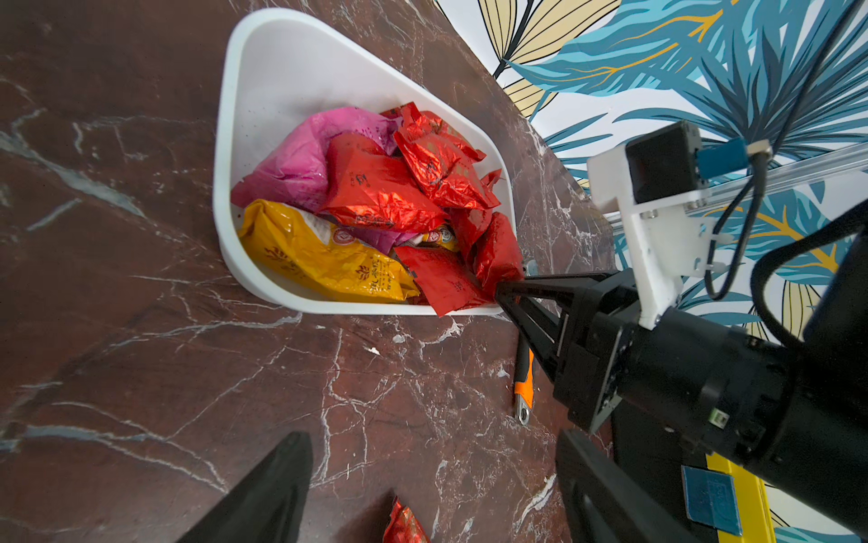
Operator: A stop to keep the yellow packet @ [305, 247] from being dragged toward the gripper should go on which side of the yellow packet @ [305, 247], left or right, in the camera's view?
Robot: right
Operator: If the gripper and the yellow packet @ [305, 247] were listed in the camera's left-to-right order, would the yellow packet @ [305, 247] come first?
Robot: yes
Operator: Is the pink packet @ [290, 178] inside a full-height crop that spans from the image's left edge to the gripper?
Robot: yes
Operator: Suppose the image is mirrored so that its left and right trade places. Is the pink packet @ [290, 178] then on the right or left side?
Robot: right
